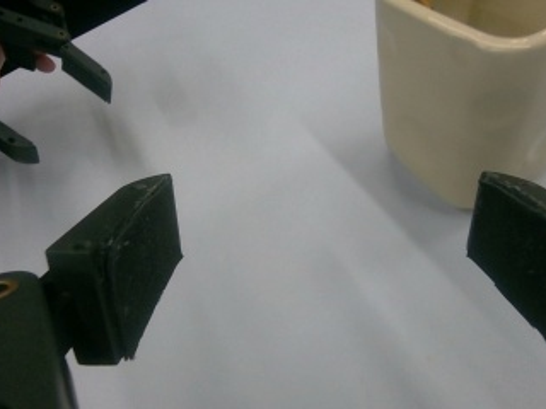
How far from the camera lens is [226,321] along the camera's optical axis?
0.682ft

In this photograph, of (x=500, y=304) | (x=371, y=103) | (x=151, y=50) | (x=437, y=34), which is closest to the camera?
(x=437, y=34)

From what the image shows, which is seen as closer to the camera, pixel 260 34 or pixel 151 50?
pixel 260 34

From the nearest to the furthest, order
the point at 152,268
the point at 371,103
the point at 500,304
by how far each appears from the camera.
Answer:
the point at 152,268, the point at 500,304, the point at 371,103

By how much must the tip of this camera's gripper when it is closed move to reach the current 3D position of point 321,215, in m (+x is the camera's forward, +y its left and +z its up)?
(0.117, -0.014, 0.000)

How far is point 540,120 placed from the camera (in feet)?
0.469

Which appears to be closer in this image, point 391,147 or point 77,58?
point 391,147

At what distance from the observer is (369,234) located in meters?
0.212

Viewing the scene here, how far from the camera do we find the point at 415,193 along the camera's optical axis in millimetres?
218

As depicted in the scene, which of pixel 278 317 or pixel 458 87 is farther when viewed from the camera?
pixel 278 317

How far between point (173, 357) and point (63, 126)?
0.259 metres

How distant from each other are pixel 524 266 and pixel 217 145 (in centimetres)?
24.1

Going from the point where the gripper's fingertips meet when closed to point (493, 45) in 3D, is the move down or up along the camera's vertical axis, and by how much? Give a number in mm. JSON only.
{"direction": "up", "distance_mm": 60}

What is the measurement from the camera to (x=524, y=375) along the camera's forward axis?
15.3 centimetres

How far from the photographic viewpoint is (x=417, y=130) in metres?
0.184

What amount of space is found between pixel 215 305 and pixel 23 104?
13.15 inches

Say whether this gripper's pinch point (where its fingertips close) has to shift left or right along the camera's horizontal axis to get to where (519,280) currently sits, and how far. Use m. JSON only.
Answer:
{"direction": "right", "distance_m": 0.038}

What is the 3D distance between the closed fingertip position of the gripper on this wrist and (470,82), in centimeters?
7.9

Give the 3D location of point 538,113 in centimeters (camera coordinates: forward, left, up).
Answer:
(13.9, -10.5, 3.6)

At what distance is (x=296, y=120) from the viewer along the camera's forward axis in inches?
11.06

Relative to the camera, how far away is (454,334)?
6.69 inches

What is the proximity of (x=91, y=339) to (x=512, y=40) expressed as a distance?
0.478ft

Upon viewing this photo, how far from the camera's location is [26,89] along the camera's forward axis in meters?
0.417

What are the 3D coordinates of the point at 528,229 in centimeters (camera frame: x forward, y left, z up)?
(7.5, -5.4, -0.5)

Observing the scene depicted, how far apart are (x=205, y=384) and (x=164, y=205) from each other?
0.135m

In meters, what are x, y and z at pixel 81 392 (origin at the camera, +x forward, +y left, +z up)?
(0.210, 0.105, -0.104)
